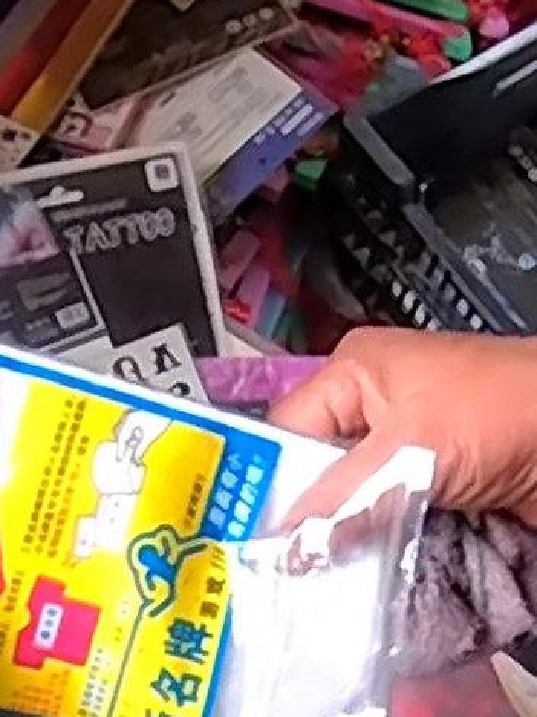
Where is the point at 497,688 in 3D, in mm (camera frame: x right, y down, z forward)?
(162, 234, 780)

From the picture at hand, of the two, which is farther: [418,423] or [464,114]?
[464,114]

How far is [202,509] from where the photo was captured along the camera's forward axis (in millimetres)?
317

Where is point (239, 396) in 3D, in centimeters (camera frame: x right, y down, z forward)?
(-2.0, 2.5, 72.8)

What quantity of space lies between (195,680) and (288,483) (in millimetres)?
63

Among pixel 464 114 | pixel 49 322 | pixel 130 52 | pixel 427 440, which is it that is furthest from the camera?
pixel 464 114

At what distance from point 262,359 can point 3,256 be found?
181 mm

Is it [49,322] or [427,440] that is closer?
[427,440]

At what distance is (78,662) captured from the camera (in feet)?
1.01

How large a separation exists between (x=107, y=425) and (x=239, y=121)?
494mm

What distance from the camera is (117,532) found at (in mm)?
307

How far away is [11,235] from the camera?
69.2 cm

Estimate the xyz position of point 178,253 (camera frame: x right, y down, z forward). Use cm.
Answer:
(-6.0, -6.9, 71.7)

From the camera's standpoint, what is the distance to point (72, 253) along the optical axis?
2.299 ft

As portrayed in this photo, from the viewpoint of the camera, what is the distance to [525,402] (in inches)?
12.01

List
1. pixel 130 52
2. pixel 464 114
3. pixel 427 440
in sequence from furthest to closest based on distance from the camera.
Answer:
1. pixel 464 114
2. pixel 130 52
3. pixel 427 440

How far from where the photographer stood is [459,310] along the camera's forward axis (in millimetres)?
765

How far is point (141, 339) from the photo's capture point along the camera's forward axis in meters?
0.71

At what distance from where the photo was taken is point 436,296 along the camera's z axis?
77.5 centimetres

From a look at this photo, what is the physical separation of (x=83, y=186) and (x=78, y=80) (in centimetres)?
12.5

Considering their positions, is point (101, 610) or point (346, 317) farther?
point (346, 317)

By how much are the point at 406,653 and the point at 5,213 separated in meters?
0.46
